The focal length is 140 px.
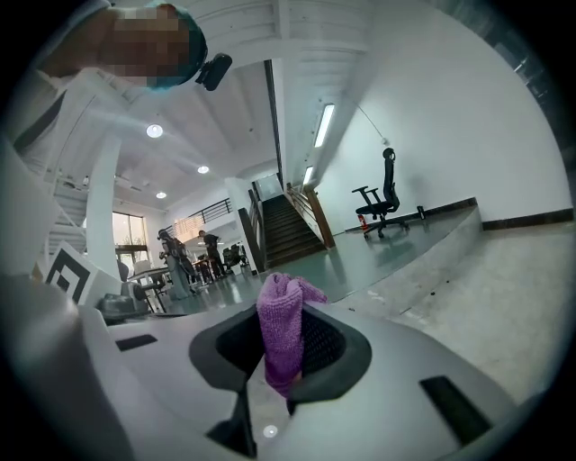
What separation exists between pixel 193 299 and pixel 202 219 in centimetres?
562.5

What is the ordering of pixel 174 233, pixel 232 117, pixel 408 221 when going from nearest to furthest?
pixel 408 221 → pixel 232 117 → pixel 174 233

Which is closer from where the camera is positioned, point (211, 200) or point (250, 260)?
point (250, 260)

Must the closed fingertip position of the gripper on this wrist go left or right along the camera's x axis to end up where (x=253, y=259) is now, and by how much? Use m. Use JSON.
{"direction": "left", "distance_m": 0.580}

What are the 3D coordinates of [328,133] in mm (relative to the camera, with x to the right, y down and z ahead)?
(1087, -2517, 2898)

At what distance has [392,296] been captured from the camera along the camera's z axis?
59.7 cm

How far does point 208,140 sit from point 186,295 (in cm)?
583.3

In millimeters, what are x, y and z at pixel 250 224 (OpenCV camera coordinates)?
(-660, -159, 2483)

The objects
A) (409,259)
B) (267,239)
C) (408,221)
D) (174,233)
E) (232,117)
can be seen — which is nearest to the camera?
(409,259)

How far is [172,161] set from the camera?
4.528m

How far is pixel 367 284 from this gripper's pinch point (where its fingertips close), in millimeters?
728

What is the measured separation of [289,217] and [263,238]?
1099 mm

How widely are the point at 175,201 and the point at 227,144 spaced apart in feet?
14.577

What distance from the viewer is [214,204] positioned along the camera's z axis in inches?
255.79

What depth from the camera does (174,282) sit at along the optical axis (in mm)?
2181

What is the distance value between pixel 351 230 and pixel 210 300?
12.730ft

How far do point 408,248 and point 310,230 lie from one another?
2265 mm

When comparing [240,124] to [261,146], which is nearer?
[240,124]

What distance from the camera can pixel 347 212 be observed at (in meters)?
3.709

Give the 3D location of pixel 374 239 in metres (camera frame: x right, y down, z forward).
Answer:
(1.190, 0.079, 1.627)

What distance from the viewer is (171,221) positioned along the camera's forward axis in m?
6.295

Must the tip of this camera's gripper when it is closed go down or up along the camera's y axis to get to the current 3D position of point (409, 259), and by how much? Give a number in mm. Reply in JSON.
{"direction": "down", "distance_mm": 108}

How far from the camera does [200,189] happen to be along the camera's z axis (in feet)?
21.928

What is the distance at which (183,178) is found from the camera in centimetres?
577.4

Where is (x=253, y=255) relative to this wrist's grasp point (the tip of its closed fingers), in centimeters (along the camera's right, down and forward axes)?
(-58.2, 34.7, 228.9)

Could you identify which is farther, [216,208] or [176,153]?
[216,208]

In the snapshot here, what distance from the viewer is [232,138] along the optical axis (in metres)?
5.070
